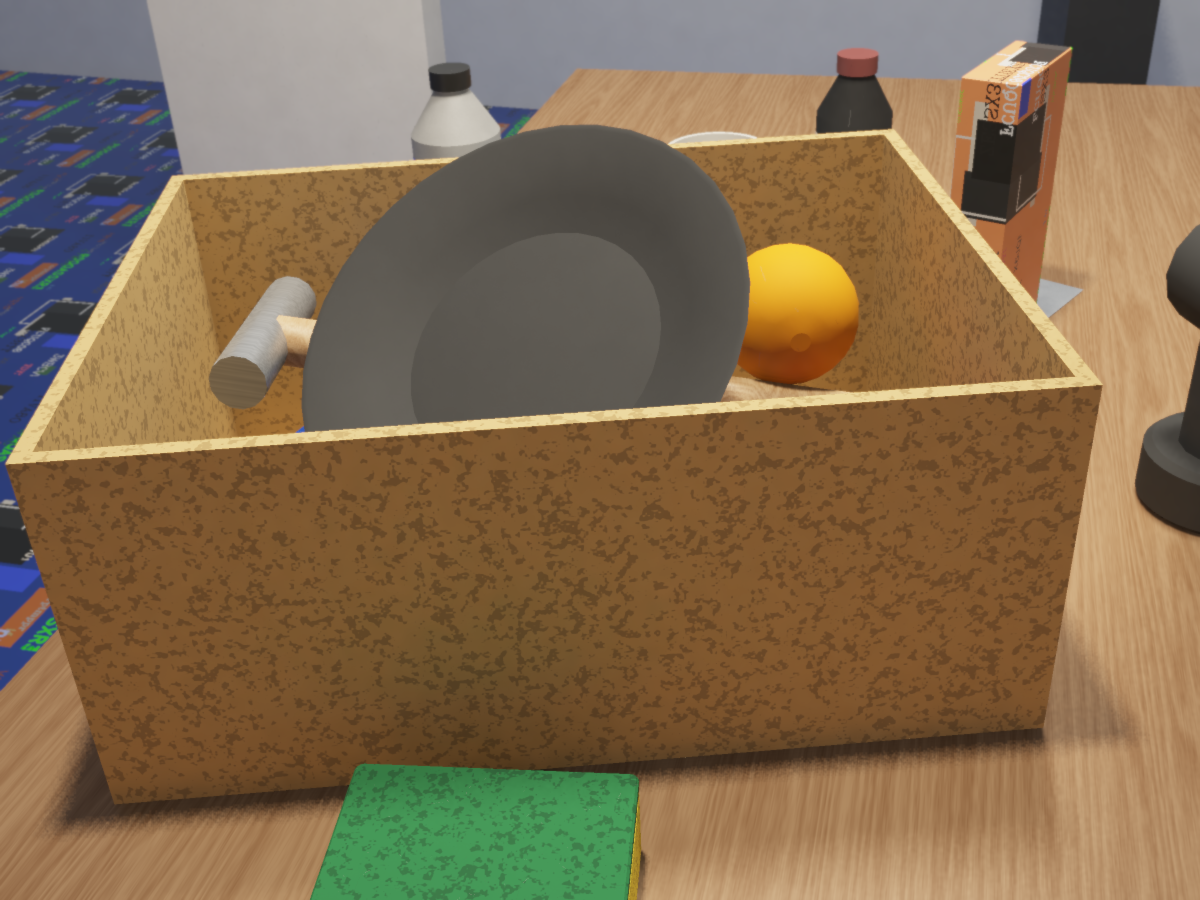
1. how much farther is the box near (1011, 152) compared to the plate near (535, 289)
15.3 centimetres.
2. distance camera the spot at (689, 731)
57.3 centimetres.
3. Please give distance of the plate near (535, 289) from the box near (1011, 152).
33.0 centimetres.
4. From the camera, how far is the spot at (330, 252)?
76.0 centimetres.
